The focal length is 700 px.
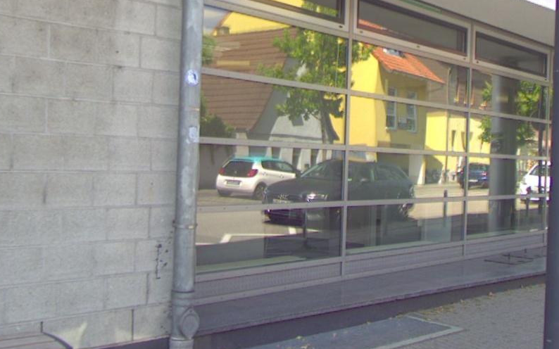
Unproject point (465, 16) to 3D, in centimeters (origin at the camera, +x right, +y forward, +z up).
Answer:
(219, 847, 181)

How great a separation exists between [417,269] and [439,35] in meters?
3.08

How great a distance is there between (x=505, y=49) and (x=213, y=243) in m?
6.52

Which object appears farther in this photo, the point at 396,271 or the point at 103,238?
the point at 396,271

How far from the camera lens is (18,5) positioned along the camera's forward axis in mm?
3654

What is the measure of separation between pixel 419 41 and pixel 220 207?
11.1 feet

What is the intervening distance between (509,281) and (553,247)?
3.01 meters

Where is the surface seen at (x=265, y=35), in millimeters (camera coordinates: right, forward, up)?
(-194, 8622, 1656)

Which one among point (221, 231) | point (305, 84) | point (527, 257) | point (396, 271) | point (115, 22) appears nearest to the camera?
point (115, 22)

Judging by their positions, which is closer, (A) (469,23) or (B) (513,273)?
(B) (513,273)

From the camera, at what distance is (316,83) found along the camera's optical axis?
20.9 ft

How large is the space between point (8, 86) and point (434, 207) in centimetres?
635

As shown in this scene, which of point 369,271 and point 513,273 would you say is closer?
point 369,271

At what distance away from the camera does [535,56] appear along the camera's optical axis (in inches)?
463

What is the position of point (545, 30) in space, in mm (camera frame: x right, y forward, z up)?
(3466, 9399, 1817)

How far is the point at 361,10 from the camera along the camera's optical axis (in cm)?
832

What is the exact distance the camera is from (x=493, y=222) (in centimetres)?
1154

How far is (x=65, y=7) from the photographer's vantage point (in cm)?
383

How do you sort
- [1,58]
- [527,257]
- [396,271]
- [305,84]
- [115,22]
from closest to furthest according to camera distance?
[1,58]
[115,22]
[305,84]
[396,271]
[527,257]

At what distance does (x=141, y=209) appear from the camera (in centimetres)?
423

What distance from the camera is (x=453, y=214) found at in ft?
28.9

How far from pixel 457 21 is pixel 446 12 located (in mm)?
264

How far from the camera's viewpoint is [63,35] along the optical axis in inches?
151
